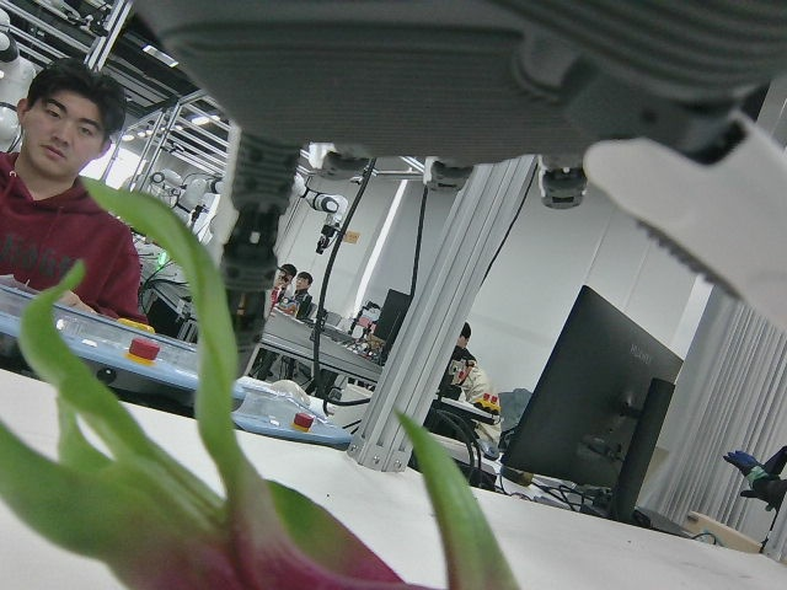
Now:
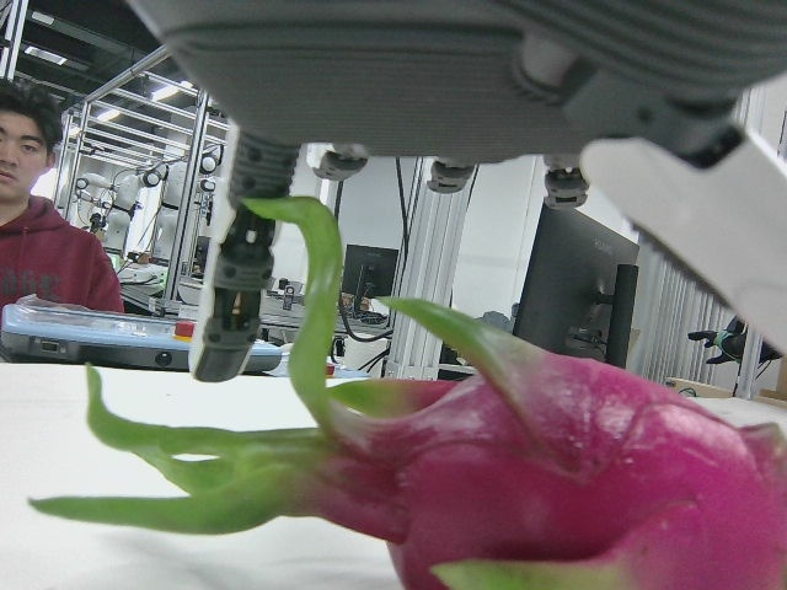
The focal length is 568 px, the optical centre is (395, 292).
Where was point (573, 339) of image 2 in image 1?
[586, 449]
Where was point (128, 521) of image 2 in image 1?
out of view
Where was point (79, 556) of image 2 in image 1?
out of view
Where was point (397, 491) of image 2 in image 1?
out of view
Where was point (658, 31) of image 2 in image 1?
on the gripper
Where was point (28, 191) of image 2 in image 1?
[76, 172]
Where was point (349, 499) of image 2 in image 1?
out of view
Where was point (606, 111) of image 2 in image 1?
on the gripper
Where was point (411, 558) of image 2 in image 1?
out of view
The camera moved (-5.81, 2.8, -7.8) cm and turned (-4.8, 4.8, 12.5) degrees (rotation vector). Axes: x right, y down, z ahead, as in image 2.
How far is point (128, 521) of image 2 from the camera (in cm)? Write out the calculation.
Match in image 1: out of view, so can't triangulate
Depth ≈ 14.3 cm
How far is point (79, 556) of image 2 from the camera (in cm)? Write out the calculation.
Match in image 1: out of view, so can't triangulate
Depth ≈ 20.5 cm
